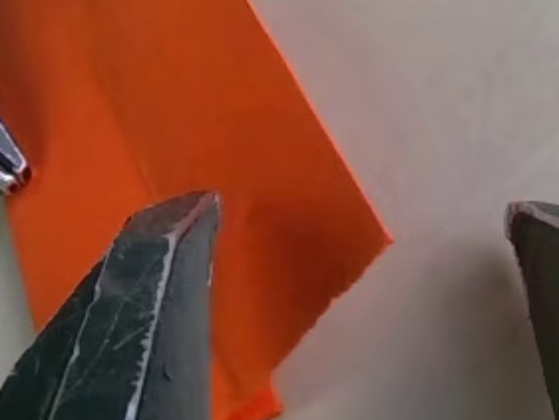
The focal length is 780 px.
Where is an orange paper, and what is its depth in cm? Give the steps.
Pixel: (142, 86)
Edges: (18, 252), (298, 87)
Apparent span = √((298 − 18)² + (252 − 87)²) = 325 px
Actual span ≈ 6.1 cm
Depth = focal length × actual span / apparent span = 780 × 6.1 / 325 = 14.6 cm
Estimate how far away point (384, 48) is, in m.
0.138
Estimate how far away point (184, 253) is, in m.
0.081
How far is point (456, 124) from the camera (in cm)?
12.5
